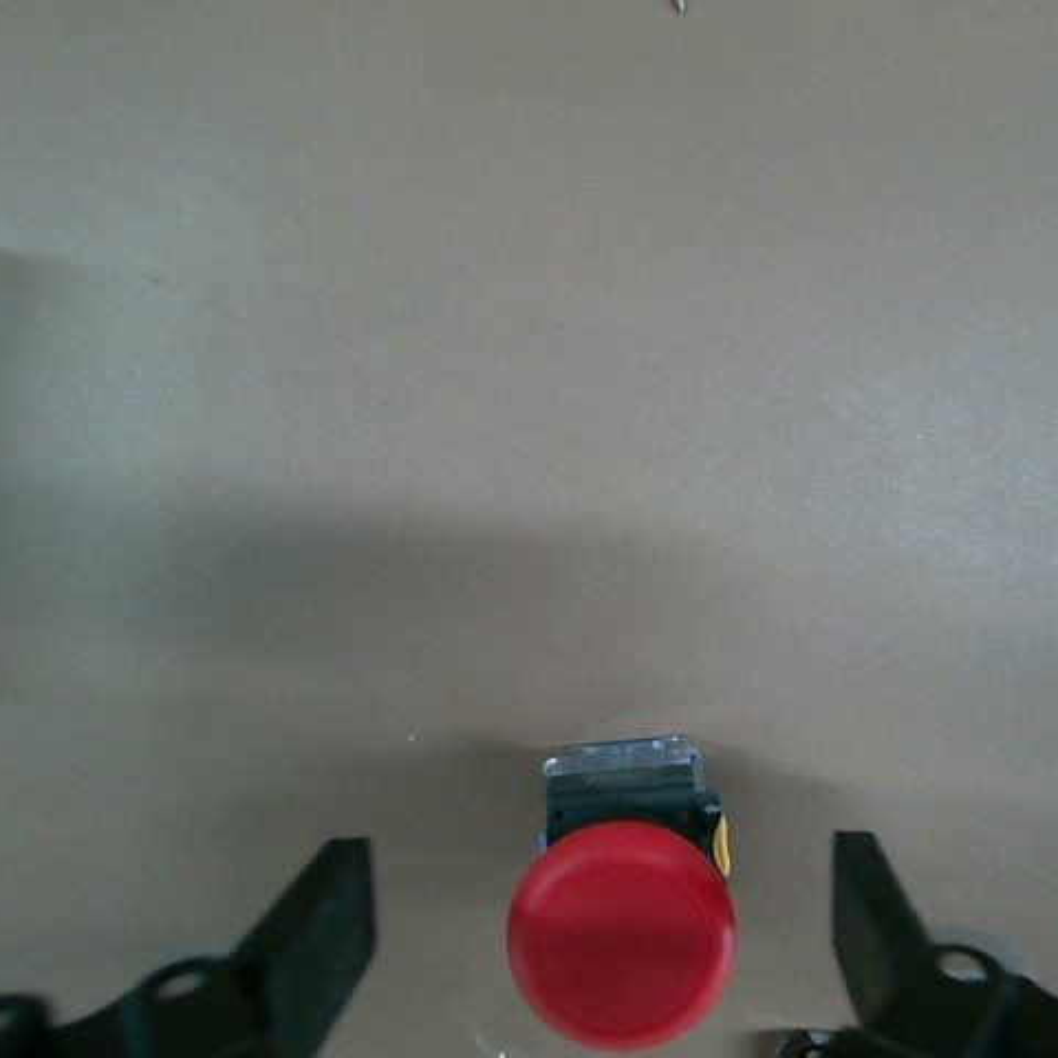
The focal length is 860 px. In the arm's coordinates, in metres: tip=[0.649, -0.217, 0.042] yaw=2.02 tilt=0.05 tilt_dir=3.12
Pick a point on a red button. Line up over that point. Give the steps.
Red button: at (620, 935)
Spot straight below the gripper: (605, 861)
Offset right in the picture ≈ 0.004 m
Offset up in the picture ≈ -0.002 m
Picture right, in the arm's axes = (cos(yaw), sin(yaw)) = (cos(2.02), sin(2.02)) = (-0.434, 0.901)
Picture up, in the arm's axes = (-sin(yaw), cos(yaw)) = (-0.901, -0.434)
Move = offset right × picture right + offset up × picture up = 0.004 × (-0.434, 0.901) + (-0.002) × (-0.901, -0.434) = (0.000, 0.004) m
Target = tip + move = (0.649, -0.217) + (0.000, 0.004) = (0.649, -0.213) m
Length of the move = √(0.000² + 0.004²) = 0.004 m
Lined up to begin with (within 0.02 m)? 0.004 < 0.02, so yes
